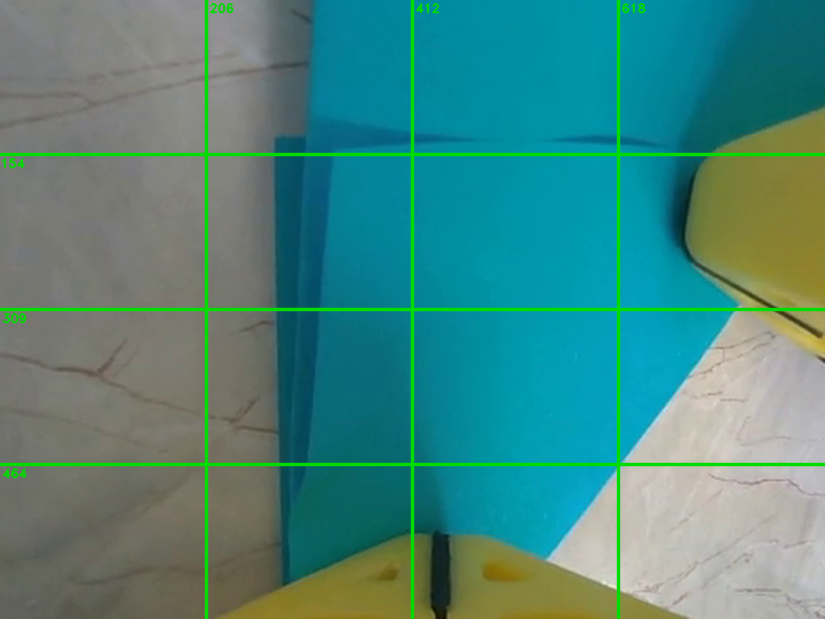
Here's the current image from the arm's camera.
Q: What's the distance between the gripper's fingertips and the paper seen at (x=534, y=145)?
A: Approx. 6 centimeters
